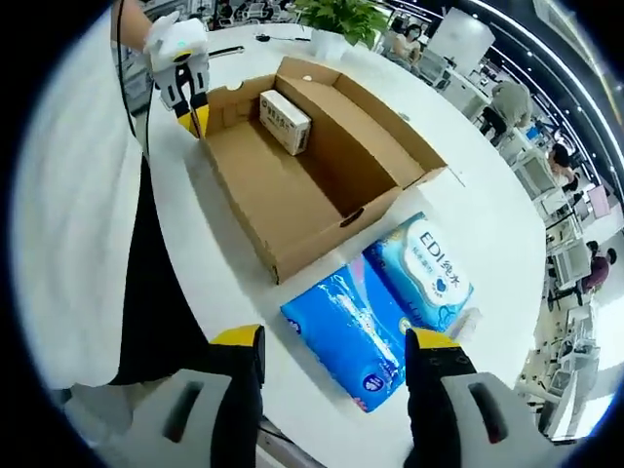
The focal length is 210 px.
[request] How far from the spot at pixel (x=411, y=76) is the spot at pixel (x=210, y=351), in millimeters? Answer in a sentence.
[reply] I'd say 1211 mm.
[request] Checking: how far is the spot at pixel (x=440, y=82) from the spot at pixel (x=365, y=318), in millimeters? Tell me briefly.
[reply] Close to 3498 mm.
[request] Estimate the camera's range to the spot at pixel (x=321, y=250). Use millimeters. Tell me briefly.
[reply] 208 mm.
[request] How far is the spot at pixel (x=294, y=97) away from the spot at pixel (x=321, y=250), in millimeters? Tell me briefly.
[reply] About 232 mm, straight-line.
